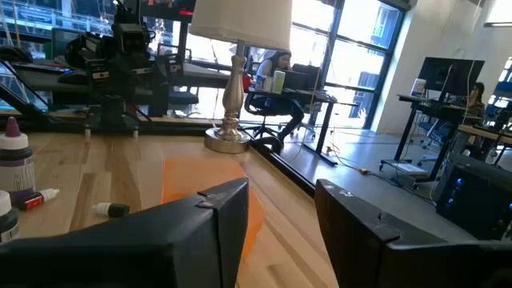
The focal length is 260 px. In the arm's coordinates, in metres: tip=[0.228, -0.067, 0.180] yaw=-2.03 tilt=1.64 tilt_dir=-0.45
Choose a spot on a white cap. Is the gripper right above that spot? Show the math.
White cap: at (6, 206)
Spot straight below the gripper: below the picture
Offset right in the picture ≈ -0.223 m
Offset up in the picture ≈ 0.103 m
Picture right, in the arm's axes = (cos(yaw), sin(yaw)) = (cos(-2.03), sin(-2.03)) = (-0.443, -0.896)
Picture up, in the arm's axes = (-sin(yaw), cos(yaw)) = (0.896, -0.443)
Move = offset right × picture right + offset up × picture up = -0.223 × (-0.443, -0.896) + 0.103 × (0.896, -0.443) = (0.191, 0.154) m
Target = tip + move = (0.228, -0.067) + (0.191, 0.154) = (0.419, 0.087) m
Distance to move = √(0.191² + 0.154²) = 0.245 m
Lined up (within 0.02 m)? 0.245 ≥ 0.02, so no
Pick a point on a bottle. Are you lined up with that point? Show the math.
Bottle: at (17, 159)
Spot straight below the gripper: below the picture
Offset right in the picture ≈ -0.315 m
Offset up in the picture ≈ 0.216 m
Picture right, in the arm's axes = (cos(yaw), sin(yaw)) = (cos(-2.03), sin(-2.03)) = (-0.443, -0.896)
Picture up, in the arm's axes = (-sin(yaw), cos(yaw)) = (0.896, -0.443)
Move = offset right × picture right + offset up × picture up = -0.315 × (-0.443, -0.896) + 0.216 × (0.896, -0.443) = (0.333, 0.187) m
Target = tip + move = (0.228, -0.067) + (0.333, 0.187) = (0.561, 0.120) m
Distance to move = √(0.333² + 0.187²) = 0.382 m
Lined up (within 0.02 m)? 0.382 ≥ 0.02, so no
